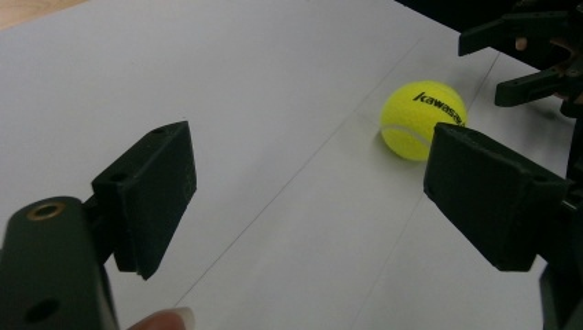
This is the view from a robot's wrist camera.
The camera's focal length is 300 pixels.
Query: Any idea how far the surface at (366,94) is from the surface at (282,139), in meters?
Result: About 0.113 m
Query: What distance separates the surface at (103,237) from the camera, in meters?
Result: About 0.070 m
Query: The surface at (351,76) to the surface at (316,275), how far, in meters?
Result: About 0.216 m
Query: So how far away from us is the surface at (366,94) in this picture, in meters?
Result: About 0.311 m
Query: Between the surface at (113,43) and the surface at (336,55), which is nearer the lens?
Result: The surface at (113,43)
Query: Could you estimate how far the surface at (282,139) is from the camera, in meters?
Result: About 0.258 m
Query: What distance is there between the surface at (113,43) and the surface at (103,237), in meters?
Result: About 0.290 m
Query: Is it the case that the surface at (316,275) lies farther from the camera than the surface at (351,76)? (Y/N)
Result: N
